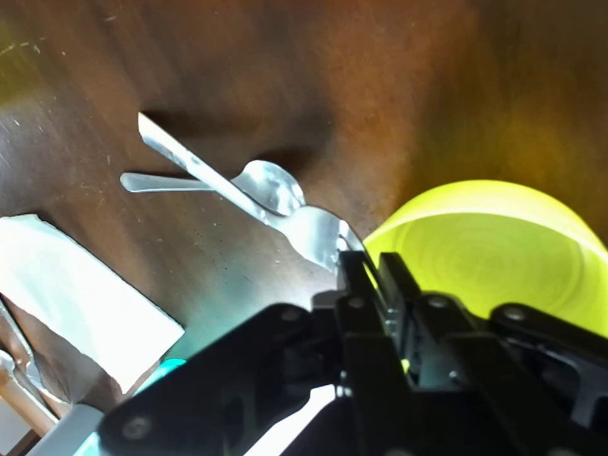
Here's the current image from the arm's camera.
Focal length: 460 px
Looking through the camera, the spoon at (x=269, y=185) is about 0.243 metres away.
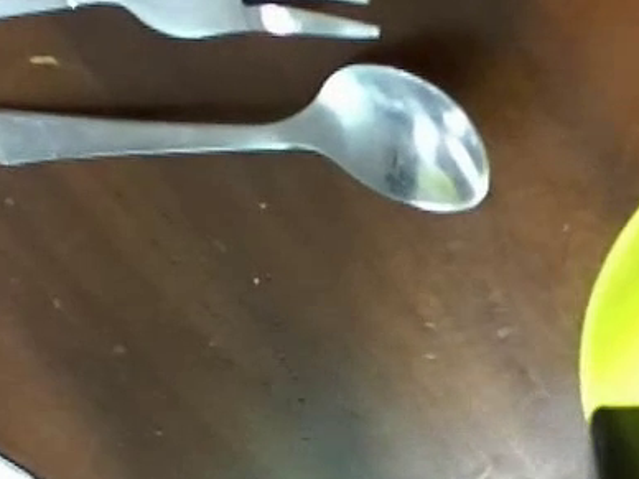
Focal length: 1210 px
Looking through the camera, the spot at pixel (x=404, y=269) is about 0.277 metres away.
